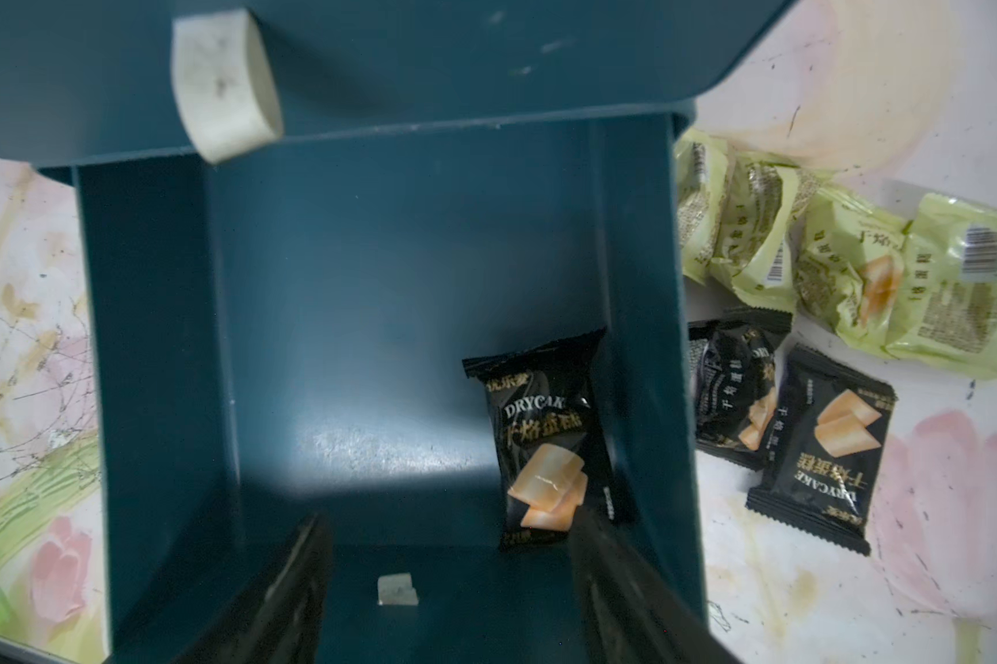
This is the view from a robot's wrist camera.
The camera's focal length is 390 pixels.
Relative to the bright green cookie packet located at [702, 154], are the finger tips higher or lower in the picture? lower
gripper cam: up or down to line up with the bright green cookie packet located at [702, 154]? up
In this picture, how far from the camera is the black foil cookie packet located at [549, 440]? 5.6 inches
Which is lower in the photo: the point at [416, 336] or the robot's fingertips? the robot's fingertips
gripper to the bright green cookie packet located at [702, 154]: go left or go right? right
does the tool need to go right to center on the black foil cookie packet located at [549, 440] yes
